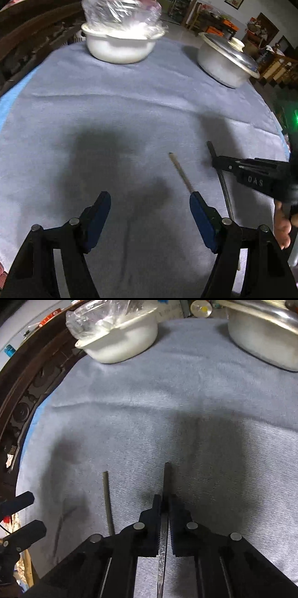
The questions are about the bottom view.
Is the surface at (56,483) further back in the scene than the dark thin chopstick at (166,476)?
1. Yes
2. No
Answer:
1
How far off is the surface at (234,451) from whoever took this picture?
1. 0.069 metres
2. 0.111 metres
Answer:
2
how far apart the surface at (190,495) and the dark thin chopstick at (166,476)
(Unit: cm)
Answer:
2.8 centimetres
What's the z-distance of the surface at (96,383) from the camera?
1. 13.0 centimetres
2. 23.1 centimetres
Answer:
2
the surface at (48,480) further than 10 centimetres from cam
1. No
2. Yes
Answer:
2
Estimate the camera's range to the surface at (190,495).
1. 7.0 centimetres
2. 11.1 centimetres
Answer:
2
